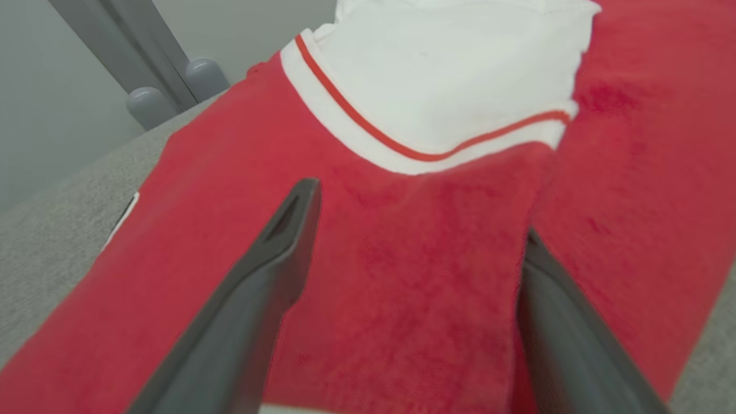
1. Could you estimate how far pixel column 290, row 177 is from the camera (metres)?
approximately 0.129 m
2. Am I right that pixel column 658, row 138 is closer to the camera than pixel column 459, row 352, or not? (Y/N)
N
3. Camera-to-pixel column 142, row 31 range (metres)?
approximately 0.394 m
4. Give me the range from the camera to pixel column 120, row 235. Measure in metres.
approximately 0.138 m
